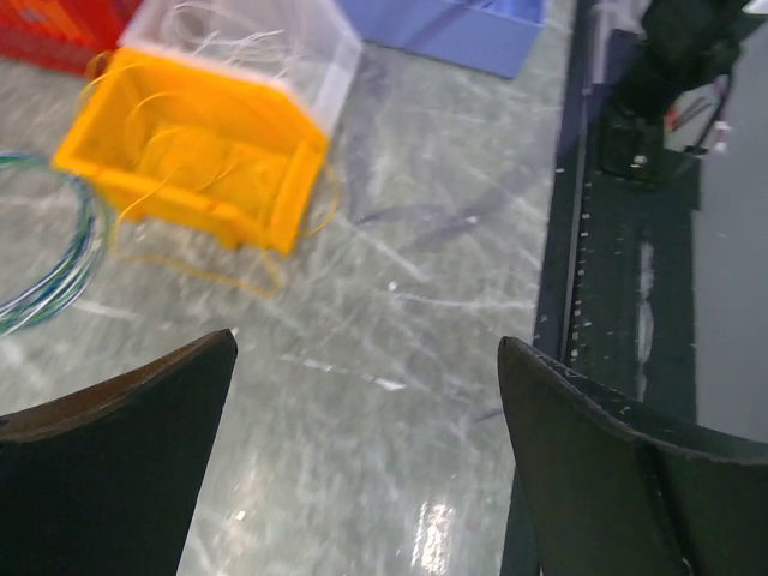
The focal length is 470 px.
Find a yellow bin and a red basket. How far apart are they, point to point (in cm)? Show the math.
Yellow bin: pixel (222, 156), depth ≈ 44.5 cm
Red basket: pixel (60, 35), depth ≈ 38.9 cm
Gap in the image plane ≈ 14.5 cm
Depth gap = 44.5 − 38.9 = 5.6 cm
Total distance = √(gap in the image plane² + depth gap²) = √(14.5² + 5.6²) = 15.5 cm
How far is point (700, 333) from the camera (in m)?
0.438
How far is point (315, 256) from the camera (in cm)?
42.5
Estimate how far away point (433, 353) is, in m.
0.409
